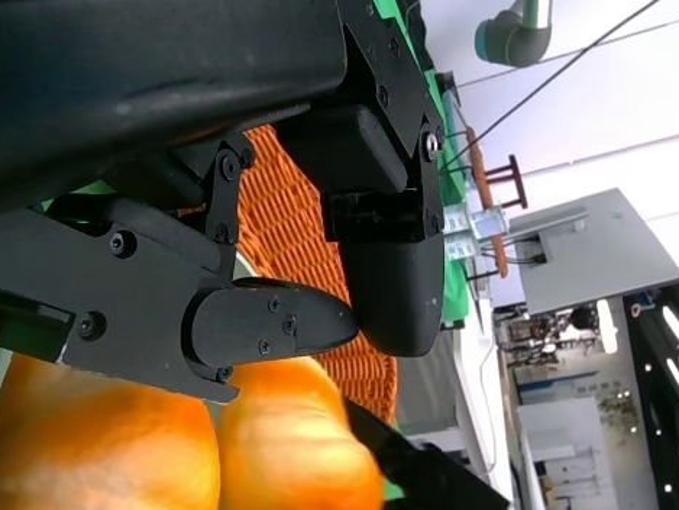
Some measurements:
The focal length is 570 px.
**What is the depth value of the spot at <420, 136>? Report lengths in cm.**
About 13.4 centimetres.

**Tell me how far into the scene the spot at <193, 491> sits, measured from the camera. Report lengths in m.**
About 0.160 metres.

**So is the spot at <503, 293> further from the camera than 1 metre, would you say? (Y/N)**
Y.

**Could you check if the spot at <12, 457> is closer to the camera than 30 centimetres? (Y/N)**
Y.

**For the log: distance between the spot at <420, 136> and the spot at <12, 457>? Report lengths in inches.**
About 5.2 inches.

